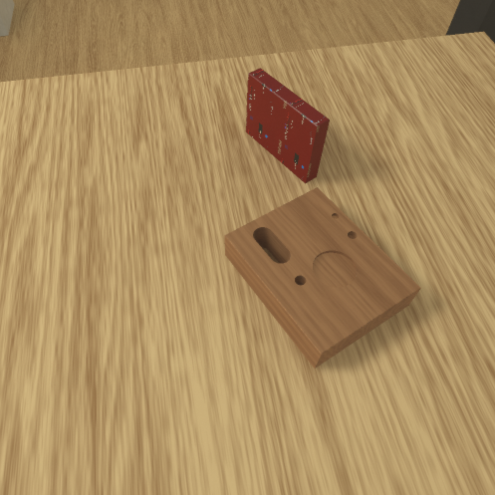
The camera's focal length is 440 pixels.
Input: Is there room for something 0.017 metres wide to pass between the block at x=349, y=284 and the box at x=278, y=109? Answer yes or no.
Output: Yes.
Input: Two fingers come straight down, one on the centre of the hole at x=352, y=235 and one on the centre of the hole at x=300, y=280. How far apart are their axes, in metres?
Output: 0.068 metres.
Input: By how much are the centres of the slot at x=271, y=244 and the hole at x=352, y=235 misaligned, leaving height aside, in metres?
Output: 0.072 metres.
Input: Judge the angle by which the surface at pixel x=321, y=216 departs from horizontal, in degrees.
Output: 0°.
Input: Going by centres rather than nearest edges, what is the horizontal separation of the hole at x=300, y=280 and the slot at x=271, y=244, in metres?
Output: 0.042 metres.
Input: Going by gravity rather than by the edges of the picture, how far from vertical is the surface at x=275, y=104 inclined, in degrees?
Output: 0°.
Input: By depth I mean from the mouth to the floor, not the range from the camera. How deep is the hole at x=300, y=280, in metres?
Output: 0.011 metres.
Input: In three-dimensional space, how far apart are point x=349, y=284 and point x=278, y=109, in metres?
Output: 0.190 metres.
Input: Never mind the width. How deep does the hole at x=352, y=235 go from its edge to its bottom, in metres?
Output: 0.005 metres.
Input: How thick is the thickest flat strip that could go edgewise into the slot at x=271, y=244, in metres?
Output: 0.018 metres.
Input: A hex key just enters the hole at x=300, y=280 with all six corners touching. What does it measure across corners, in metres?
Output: 0.009 metres.
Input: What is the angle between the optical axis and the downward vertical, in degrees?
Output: 35°.
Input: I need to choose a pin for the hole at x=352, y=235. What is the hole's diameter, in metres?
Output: 0.008 metres.
